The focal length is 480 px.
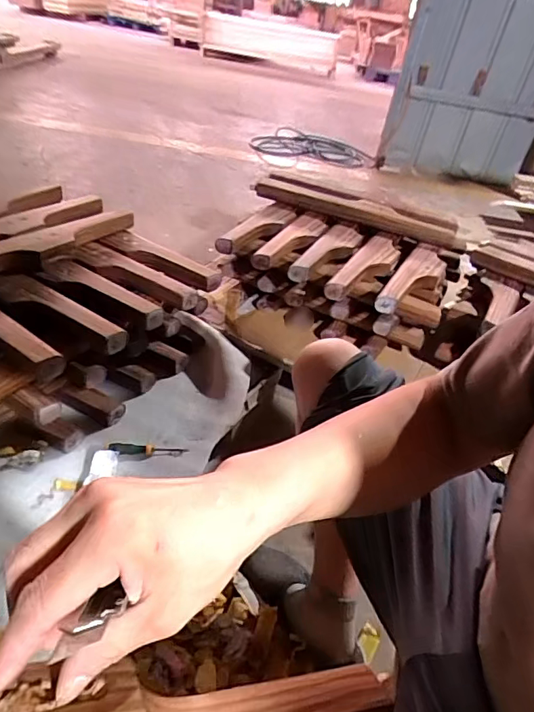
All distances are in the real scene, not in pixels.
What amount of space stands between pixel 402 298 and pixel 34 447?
790 millimetres

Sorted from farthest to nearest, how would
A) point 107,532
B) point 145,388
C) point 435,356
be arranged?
point 435,356
point 145,388
point 107,532

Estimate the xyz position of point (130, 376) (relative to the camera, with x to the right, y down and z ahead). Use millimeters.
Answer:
(-275, 42, 957)

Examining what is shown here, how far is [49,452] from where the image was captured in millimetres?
804

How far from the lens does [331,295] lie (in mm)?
1020

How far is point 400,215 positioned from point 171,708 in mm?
1257

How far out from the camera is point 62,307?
831mm

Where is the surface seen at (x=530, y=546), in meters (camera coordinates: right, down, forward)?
(0.159, 0.115, 0.287)

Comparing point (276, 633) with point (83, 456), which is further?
point (83, 456)

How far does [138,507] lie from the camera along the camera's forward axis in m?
0.22

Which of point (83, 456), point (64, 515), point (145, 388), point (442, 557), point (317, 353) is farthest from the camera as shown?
point (145, 388)

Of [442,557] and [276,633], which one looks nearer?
[442,557]

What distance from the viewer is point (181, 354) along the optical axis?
1.04 m

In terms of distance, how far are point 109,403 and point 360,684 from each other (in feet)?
2.23

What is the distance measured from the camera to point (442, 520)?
0.48 m

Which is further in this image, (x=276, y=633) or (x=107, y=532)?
(x=276, y=633)

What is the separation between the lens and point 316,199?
134.7 cm

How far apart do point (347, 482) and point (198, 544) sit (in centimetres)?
12.5

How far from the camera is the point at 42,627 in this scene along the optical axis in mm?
199

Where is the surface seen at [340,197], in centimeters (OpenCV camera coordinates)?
(20.6, -44.4, 133.5)

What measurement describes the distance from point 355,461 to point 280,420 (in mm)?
942

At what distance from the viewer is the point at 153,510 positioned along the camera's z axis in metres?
0.23

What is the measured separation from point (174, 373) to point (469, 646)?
0.76 metres
